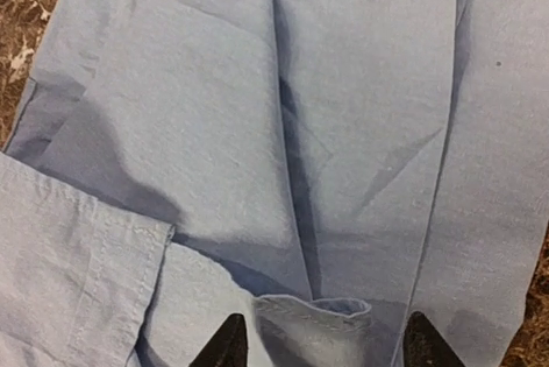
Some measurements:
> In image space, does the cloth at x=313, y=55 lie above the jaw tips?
Yes
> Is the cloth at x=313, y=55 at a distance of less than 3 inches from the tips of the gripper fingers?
No
